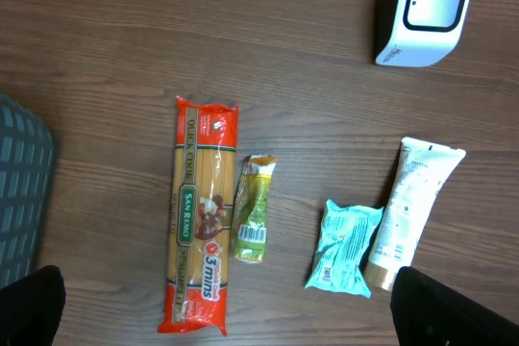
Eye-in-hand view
If you stood beside the camera facing the same way as the lens, which side is the teal packet near (344,246) on, left or right?
[a] right [b] left
=> [a] right
Seen from the camera, does reaching the orange spaghetti pack from its right put the hand between the teal packet near (344,246) and the orange spaghetti pack?
[a] yes [b] no
=> [a] yes
Suppose the image is mirrored top-to-bottom; is the white scanner then positioned lower in it than the orange spaghetti pack?
[a] yes [b] no
=> [a] yes
To stack the small green packet near (253,209) on top of the white scanner, which way across the picture must the small green packet near (253,209) be moved, right or left?
[a] left [b] right
=> [b] right
Suppose the image is mirrored so that its top and bottom trade places. Is the white scanner then on the right or left side?
[a] right [b] left
=> [a] right
